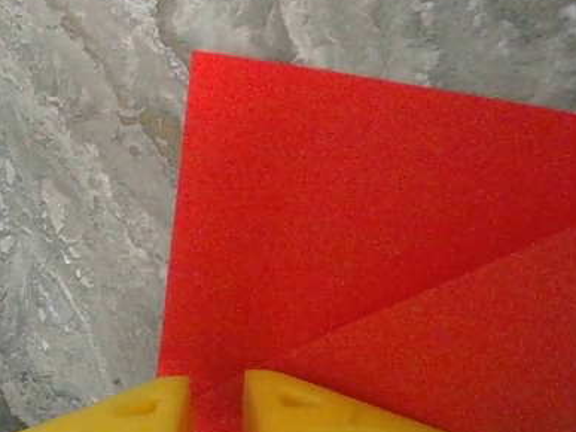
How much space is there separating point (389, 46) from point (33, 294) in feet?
0.303

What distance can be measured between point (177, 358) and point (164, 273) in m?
0.015

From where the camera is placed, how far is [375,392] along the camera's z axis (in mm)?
81

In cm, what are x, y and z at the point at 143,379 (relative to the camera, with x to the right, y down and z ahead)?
(-2.8, 3.1, 11.0)

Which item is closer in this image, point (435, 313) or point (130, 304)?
point (435, 313)

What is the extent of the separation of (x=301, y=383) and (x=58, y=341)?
6.2 cm

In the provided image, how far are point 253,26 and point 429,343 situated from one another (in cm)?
5.0

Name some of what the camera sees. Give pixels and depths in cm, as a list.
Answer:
- paper [392,210]: 7.5 cm

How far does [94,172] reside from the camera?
4.21 inches

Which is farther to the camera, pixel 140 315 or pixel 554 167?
pixel 140 315

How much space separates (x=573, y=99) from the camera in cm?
6.8

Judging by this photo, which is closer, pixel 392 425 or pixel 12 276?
pixel 392 425

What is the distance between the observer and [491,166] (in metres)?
0.069

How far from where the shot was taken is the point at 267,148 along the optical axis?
0.268ft

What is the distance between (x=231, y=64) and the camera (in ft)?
0.277

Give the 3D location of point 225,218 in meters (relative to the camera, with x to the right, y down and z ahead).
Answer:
(-0.010, 0.000, 0.087)

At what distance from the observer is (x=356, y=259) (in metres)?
0.078

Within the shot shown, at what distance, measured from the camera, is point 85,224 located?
0.363 ft
